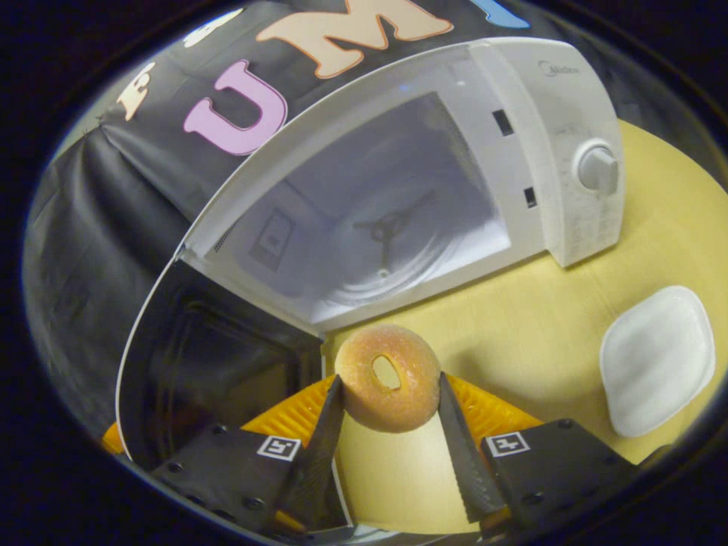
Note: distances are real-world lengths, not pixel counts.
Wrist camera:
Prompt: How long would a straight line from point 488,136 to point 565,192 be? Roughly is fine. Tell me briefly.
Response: ~73 mm

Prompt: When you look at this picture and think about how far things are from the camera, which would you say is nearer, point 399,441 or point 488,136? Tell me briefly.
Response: point 488,136

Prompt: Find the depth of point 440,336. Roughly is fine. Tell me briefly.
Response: Estimated at 259 mm.

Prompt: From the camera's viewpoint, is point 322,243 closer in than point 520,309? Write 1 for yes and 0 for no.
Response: 0

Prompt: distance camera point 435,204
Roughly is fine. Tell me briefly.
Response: Close to 324 mm.

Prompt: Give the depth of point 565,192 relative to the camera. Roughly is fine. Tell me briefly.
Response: Somewhere near 122 mm.

